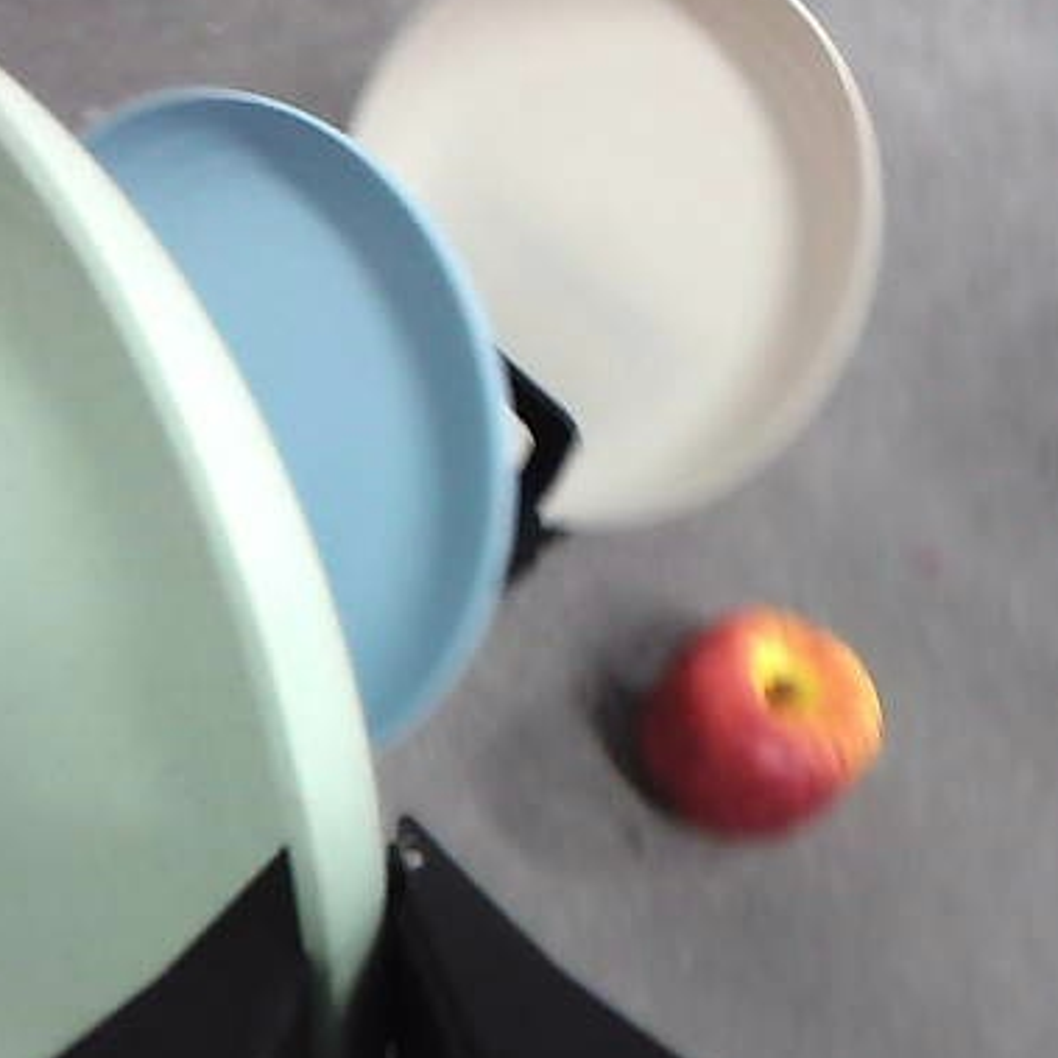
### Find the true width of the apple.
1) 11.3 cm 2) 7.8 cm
2)

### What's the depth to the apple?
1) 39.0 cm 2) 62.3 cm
1)

